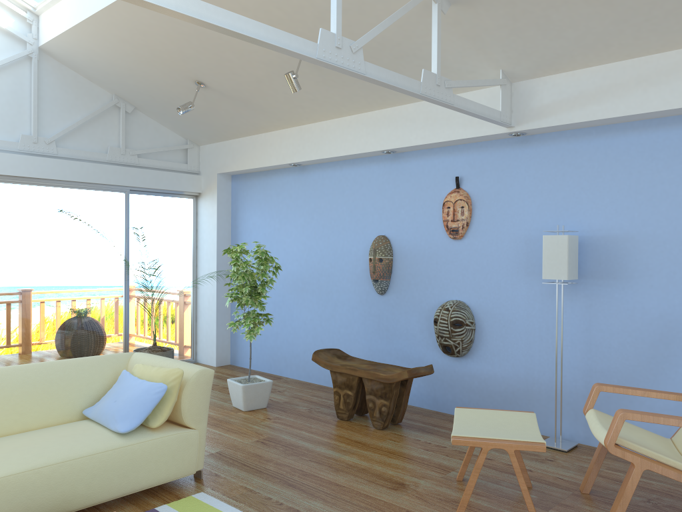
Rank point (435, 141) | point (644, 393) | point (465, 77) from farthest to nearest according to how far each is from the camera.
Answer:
point (435, 141) → point (465, 77) → point (644, 393)

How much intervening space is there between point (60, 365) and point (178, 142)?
3814 millimetres

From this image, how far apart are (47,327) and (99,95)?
2.41 m

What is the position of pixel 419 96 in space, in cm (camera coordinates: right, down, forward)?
(46, -92, 342)

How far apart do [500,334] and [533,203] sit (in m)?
1.02

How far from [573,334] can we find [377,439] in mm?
1564

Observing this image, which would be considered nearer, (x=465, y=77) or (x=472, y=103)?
(x=472, y=103)

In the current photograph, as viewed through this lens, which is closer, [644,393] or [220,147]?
[644,393]

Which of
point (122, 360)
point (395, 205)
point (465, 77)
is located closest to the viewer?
point (122, 360)

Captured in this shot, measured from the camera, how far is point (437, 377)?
4931 millimetres

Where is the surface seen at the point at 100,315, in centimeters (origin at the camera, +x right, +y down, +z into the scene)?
(-249, 62, 613)

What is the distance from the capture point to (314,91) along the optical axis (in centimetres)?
508

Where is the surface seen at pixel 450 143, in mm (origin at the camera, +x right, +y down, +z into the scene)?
(880, -902, 4746)

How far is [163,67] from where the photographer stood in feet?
17.6

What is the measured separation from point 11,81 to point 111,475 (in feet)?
13.8

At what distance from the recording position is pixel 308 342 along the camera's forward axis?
19.6 ft

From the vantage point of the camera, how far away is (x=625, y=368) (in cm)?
392

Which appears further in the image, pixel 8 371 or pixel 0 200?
pixel 0 200

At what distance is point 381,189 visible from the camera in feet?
17.5

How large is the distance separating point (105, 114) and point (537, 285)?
15.2 ft

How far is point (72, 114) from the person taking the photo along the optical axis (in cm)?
592

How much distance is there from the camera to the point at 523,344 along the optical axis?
4416mm

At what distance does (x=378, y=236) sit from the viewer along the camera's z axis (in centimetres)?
531
